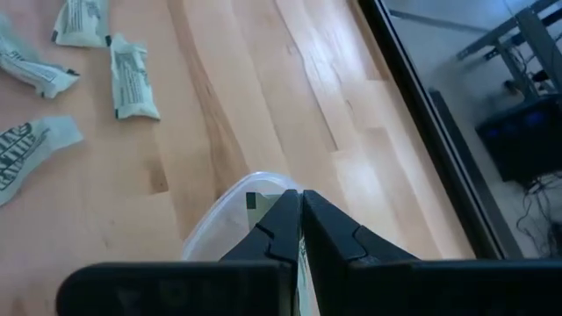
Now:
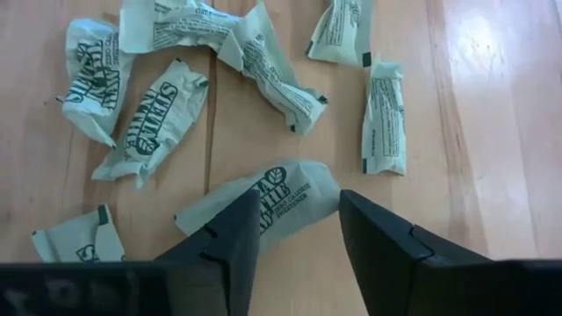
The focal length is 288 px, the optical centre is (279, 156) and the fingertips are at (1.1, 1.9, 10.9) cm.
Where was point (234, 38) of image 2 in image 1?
out of view
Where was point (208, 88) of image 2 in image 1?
out of view
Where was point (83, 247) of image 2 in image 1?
out of view
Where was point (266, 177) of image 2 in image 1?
[10, 131]
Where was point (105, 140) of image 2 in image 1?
out of view
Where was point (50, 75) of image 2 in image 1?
out of view
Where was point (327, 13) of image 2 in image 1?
[64, 10]
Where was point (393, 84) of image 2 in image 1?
[133, 55]
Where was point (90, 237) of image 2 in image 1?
out of view
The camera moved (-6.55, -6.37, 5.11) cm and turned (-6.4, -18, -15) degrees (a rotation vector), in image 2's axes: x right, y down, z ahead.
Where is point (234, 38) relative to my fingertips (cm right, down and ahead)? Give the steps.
In image 1: out of view, so can't triangulate
Depth by eye ≈ 11.5 cm
Right of the camera = (x - centre x) * depth / focal length = (234 - 279) * 11.5 / 288 = -1.8 cm
Down from the camera = (y - centre y) * depth / focal length = (38 - 156) * 11.5 / 288 = -4.7 cm
From the fingertips = (right, down, depth) - fingertips = (-1.8, -4.7, 11.5) - (1.1, 1.9, 10.9) = (-2.9, -6.6, 0.6) cm
Would closing now pinch that exact spot? no
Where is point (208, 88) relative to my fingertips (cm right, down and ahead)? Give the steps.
In image 1: out of view, so can't triangulate
Depth by eye ≈ 12.1 cm
Right of the camera = (x - centre x) * depth / focal length = (208 - 279) * 12.1 / 288 = -3.0 cm
Down from the camera = (y - centre y) * depth / focal length = (88 - 156) * 12.1 / 288 = -2.9 cm
From the fingertips = (right, down, depth) - fingertips = (-3.0, -2.9, 12.1) - (1.1, 1.9, 10.9) = (-4.1, -4.8, 1.2) cm
Would closing now pinch that exact spot? no
